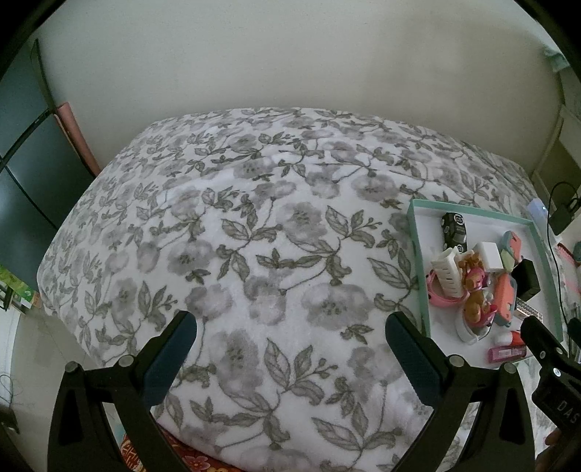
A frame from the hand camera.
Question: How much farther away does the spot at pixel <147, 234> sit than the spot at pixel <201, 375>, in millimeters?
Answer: 129 mm

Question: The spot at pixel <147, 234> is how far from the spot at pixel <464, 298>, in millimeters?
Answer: 462 mm

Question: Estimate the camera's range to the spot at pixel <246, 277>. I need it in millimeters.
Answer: 268 mm

